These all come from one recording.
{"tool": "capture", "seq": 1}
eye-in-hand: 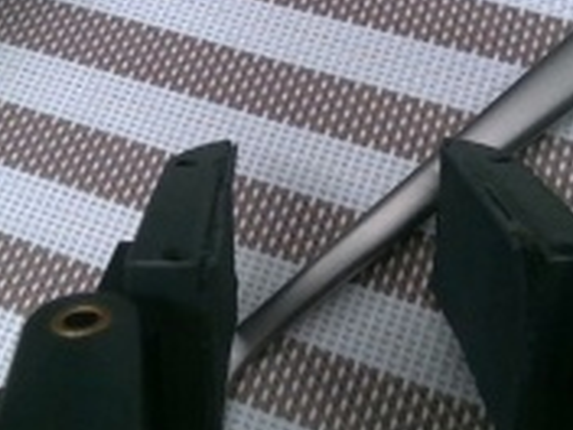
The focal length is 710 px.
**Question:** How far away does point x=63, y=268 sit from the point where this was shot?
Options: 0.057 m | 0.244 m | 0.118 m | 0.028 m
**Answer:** 0.118 m

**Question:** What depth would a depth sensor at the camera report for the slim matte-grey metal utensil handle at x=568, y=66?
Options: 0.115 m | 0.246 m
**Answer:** 0.115 m

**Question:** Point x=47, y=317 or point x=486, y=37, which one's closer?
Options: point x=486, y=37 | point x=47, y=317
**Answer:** point x=47, y=317

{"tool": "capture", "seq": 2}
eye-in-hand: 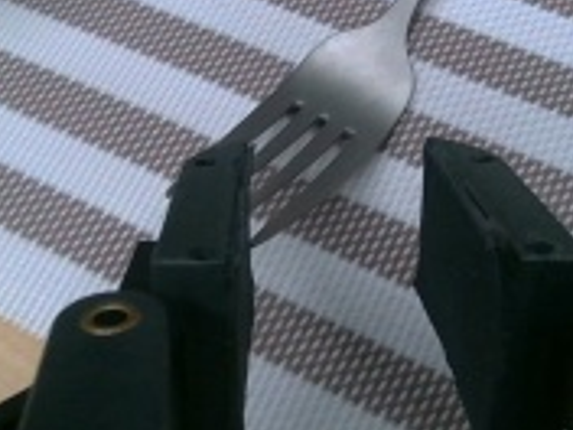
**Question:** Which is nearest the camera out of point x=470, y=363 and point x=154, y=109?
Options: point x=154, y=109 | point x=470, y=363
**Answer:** point x=470, y=363

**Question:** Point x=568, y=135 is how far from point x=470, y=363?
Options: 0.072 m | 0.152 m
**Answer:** 0.072 m

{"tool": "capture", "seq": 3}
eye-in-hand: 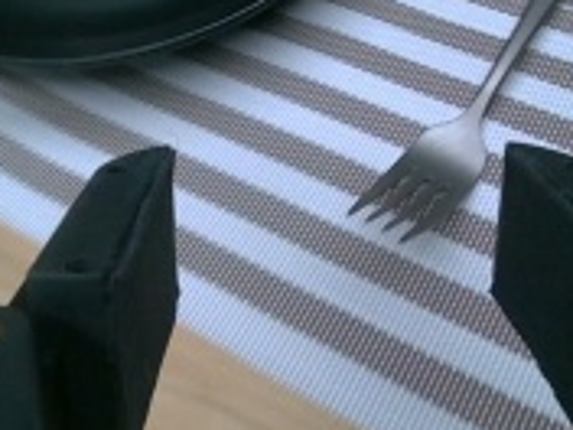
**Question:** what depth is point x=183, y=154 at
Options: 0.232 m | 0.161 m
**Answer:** 0.232 m

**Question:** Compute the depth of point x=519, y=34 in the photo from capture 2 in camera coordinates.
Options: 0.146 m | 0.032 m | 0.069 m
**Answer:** 0.146 m

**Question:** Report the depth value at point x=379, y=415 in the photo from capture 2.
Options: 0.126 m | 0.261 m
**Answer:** 0.126 m

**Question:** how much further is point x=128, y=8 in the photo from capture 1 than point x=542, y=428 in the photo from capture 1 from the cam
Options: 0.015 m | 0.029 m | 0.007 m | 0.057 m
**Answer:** 0.057 m

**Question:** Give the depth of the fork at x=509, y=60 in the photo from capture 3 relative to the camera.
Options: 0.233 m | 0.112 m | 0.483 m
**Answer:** 0.233 m

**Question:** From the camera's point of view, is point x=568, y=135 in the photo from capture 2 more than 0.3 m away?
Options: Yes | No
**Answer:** No

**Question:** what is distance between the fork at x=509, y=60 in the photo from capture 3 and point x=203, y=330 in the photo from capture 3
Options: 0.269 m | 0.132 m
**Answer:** 0.132 m

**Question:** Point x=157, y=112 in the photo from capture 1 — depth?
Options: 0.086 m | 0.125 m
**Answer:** 0.125 m

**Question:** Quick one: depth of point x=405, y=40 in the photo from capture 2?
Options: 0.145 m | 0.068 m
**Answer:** 0.145 m

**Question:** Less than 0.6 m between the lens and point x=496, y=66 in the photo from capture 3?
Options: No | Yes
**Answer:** Yes

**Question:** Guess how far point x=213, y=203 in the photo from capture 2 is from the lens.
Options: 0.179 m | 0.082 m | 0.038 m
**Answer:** 0.082 m

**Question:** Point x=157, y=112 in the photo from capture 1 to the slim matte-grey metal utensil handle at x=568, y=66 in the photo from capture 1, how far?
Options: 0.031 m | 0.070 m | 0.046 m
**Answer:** 0.070 m

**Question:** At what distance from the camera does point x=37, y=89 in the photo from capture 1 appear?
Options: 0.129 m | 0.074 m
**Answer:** 0.129 m

